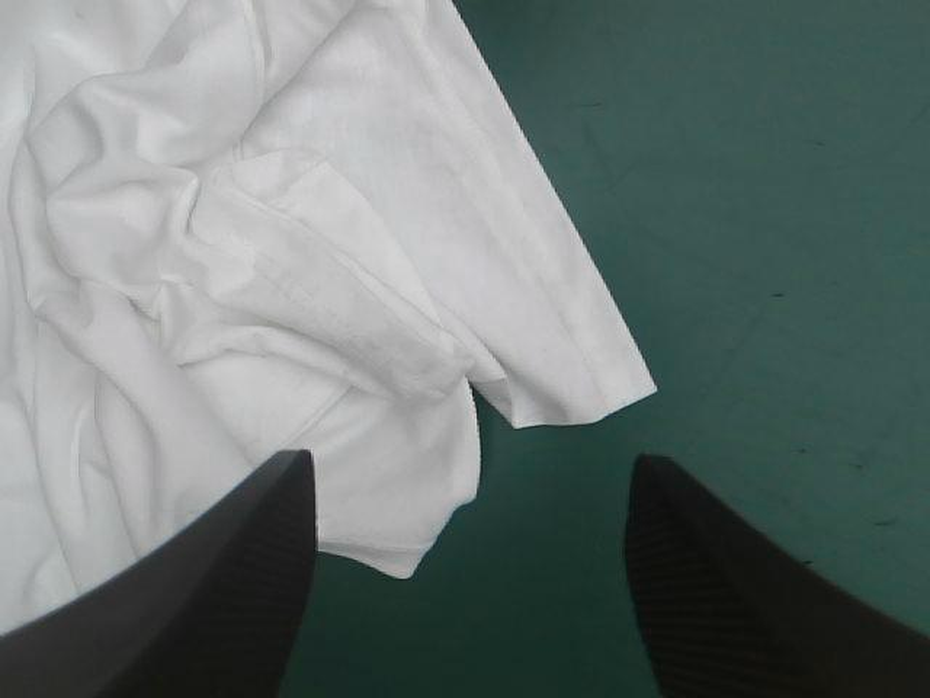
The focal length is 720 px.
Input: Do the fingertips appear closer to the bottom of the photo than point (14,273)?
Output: yes
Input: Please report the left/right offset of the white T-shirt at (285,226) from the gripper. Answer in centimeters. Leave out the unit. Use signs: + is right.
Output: -6.7
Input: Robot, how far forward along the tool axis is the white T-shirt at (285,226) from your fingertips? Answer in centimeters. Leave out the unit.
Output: 15.4
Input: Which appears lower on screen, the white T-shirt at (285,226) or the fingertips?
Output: the fingertips
